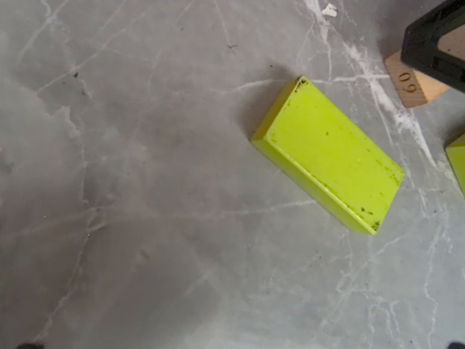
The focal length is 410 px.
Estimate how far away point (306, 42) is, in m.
0.180
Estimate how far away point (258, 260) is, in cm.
16.1
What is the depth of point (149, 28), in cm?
15.5
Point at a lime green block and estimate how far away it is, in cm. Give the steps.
Position in the image: (304, 137)
Endpoints: (273, 105), (389, 207)
Size in the image = sqrt((389 - 273)^2 + (207 - 105)^2) = 154 px
Actual size ≈ 6.2 cm
Depth = focal length * actual size / size in the image = 410 * 6.2 / 154 = 16.5 cm
